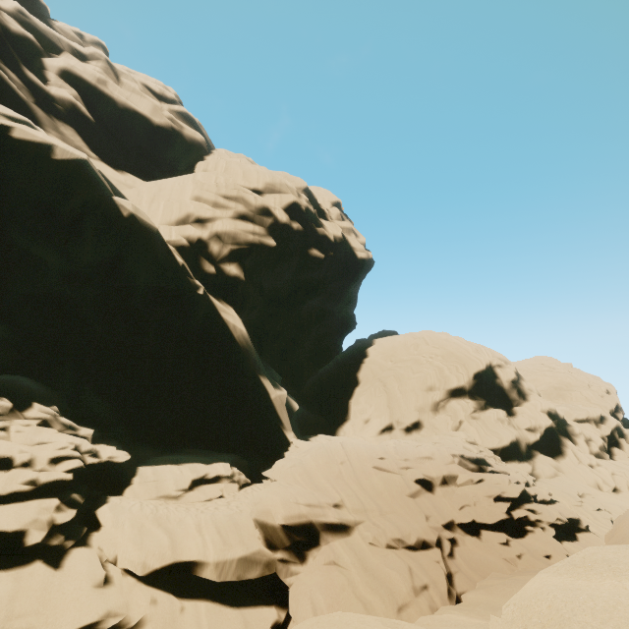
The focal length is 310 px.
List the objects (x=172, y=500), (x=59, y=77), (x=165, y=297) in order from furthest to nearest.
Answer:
(x=59, y=77) → (x=165, y=297) → (x=172, y=500)

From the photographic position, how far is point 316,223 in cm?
3584

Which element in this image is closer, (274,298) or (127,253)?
(127,253)

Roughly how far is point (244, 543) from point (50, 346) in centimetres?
1273

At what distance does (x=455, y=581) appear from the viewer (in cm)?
1141

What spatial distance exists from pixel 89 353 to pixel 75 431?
534 centimetres

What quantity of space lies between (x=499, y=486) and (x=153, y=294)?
2089cm

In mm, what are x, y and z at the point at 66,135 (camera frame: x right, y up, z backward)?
(-20898, 15104, -26484)

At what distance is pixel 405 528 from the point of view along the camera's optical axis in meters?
11.9

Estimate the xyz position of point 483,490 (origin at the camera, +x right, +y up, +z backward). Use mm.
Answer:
(8156, -8537, -15219)

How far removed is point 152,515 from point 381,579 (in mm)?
7435

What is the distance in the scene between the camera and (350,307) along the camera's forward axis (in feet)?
140

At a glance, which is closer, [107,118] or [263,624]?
[263,624]

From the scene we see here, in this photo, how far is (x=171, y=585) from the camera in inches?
346

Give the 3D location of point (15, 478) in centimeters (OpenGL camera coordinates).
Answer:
(-817, -447, -859)

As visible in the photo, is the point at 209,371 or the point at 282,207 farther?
the point at 282,207

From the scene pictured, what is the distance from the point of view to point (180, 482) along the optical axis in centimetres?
1234

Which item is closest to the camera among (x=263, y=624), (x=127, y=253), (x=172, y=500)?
(x=263, y=624)

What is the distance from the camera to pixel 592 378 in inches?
1893

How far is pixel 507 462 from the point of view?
71.8 feet

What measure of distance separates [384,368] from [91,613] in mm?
24222

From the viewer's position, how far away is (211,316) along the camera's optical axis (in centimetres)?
2016

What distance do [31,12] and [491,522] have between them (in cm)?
6881
